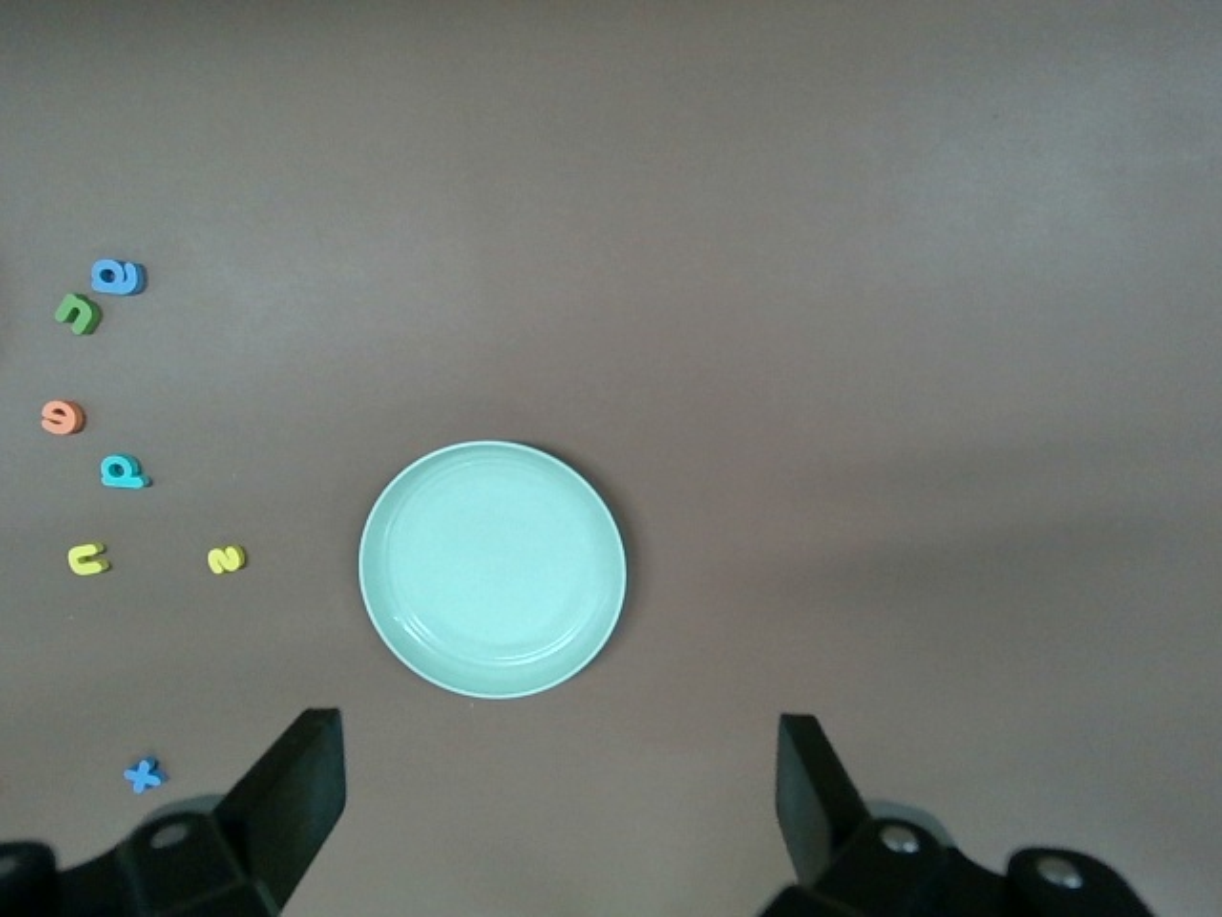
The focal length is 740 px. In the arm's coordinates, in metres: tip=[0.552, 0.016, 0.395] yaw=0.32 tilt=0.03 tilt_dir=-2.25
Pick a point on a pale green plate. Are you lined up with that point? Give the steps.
Pale green plate: at (495, 570)
Going straight down, the gripper lands at: (611, 469)
Offset right in the image ≈ -0.091 m
Offset up in the image ≈ -0.077 m
Image right, in the arm's axes = (cos(yaw), sin(yaw)) = (cos(0.32), sin(0.32)) = (0.949, 0.315)
Image up, in the arm's axes = (-sin(yaw), cos(yaw)) = (-0.315, 0.949)
Move = offset right × image right + offset up × image up = -0.091 × (0.949, 0.315) + (-0.077) × (-0.315, 0.949) = (-0.062, -0.102) m
Target = tip + move = (0.552, 0.016) + (-0.062, -0.102) = (0.490, -0.086) m
Distance to move = √((-0.062)² + (-0.102)²) = 0.119 m
Lined up (within 0.02 m)? 0.119 ≥ 0.02, so no
